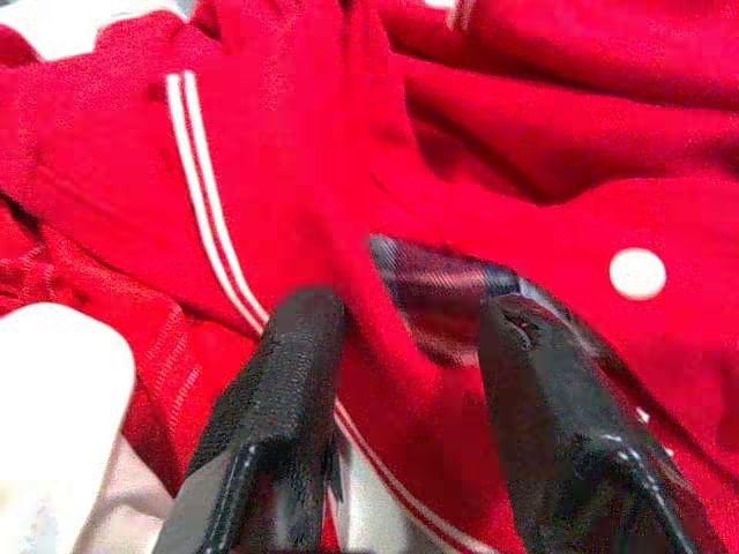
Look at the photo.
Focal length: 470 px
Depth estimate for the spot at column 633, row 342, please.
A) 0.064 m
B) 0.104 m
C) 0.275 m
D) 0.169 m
B) 0.104 m
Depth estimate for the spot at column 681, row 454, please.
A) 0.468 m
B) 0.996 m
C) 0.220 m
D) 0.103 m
D) 0.103 m
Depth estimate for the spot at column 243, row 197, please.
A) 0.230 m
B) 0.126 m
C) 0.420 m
B) 0.126 m
